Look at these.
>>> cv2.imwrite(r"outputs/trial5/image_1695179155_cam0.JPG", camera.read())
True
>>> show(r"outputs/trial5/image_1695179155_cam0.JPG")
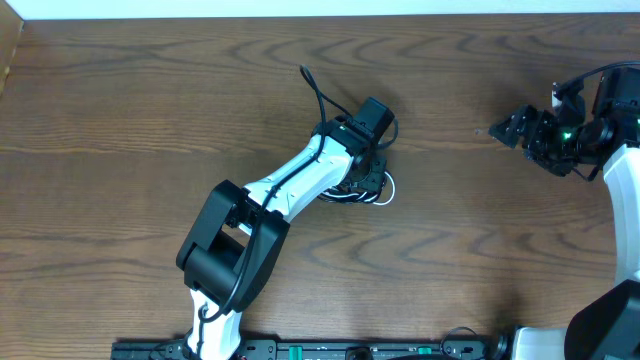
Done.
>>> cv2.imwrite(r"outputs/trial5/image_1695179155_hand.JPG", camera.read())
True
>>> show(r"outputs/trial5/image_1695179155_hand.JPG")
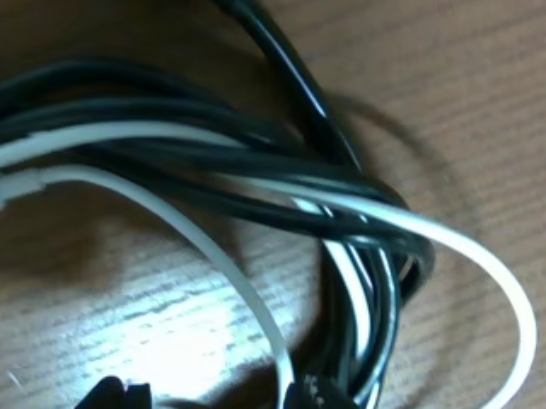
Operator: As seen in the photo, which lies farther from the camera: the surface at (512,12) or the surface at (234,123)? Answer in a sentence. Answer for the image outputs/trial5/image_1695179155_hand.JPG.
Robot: I'd go with the surface at (512,12).
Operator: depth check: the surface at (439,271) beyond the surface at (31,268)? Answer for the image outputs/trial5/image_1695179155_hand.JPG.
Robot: yes
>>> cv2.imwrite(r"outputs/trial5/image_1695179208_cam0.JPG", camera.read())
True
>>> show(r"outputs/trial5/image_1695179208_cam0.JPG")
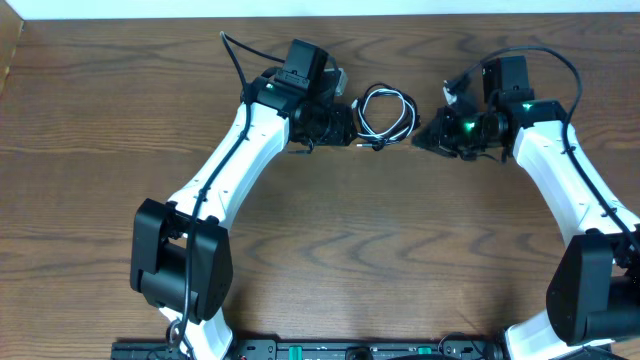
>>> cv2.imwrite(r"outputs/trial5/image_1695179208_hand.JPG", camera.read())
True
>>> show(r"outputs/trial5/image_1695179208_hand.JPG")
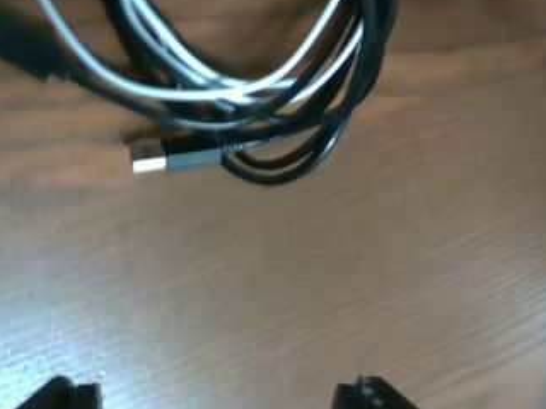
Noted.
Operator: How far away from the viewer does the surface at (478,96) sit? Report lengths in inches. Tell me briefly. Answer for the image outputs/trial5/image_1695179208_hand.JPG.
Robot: Roughly 12.1 in from the viewpoint.
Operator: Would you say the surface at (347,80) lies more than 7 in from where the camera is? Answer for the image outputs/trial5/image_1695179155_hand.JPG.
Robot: no
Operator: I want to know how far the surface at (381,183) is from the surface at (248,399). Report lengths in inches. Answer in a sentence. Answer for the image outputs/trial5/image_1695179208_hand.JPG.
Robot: I'd say 4.8 in.
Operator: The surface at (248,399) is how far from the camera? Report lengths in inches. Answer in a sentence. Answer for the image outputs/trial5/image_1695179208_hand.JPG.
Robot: The camera is 10.1 in from the surface at (248,399).
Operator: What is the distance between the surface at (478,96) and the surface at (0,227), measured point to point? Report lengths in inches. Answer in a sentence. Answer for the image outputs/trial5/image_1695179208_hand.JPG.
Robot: It comes to 9.7 in.
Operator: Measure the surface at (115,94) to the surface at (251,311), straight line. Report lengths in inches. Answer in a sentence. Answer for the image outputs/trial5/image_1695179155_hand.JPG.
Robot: It comes to 2.0 in.
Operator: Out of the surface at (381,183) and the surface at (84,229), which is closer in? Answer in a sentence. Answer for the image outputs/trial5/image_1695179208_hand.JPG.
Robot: The surface at (84,229) is nearer the lens.
